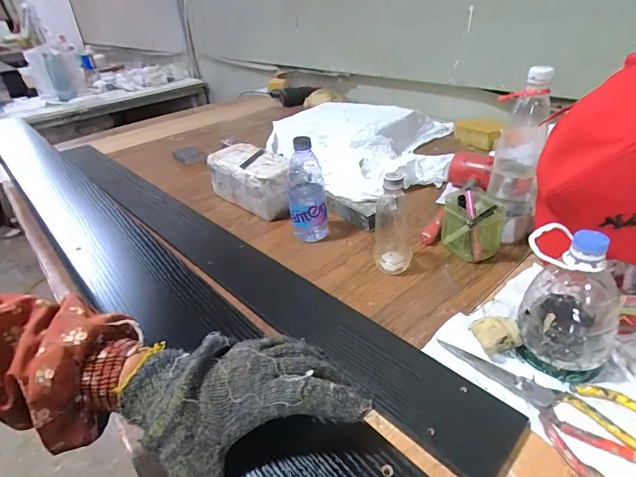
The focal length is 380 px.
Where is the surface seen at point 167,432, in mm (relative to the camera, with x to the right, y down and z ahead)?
(-94, 121, 237)

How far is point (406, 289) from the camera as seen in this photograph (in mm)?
610

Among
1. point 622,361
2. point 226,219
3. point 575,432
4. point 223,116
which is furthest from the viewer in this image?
point 223,116

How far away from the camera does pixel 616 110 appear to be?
446mm

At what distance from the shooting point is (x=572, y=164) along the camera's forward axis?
0.49m

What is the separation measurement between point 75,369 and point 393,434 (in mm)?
313

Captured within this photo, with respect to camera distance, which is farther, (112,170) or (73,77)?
(73,77)

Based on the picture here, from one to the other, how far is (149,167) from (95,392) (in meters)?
1.08

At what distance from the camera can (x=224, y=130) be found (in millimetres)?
1396

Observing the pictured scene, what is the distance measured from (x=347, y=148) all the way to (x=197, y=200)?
1.340 feet

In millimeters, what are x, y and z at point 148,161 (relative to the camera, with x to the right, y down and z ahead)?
(-536, -245, 1201)

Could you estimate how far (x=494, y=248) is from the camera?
0.67 metres

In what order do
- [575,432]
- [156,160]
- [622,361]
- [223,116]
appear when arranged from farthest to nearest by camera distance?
1. [223,116]
2. [156,160]
3. [622,361]
4. [575,432]

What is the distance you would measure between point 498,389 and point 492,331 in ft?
0.22

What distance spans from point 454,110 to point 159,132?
3.916ft

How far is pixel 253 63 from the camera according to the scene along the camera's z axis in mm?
2186

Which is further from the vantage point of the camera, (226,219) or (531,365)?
(226,219)

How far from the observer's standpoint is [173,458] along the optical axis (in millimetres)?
235

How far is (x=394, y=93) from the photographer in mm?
1517

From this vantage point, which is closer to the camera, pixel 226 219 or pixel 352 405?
pixel 352 405

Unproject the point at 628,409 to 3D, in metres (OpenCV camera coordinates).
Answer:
(0.339, 0.187, 0.414)

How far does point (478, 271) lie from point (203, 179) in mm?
752

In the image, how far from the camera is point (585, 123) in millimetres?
465
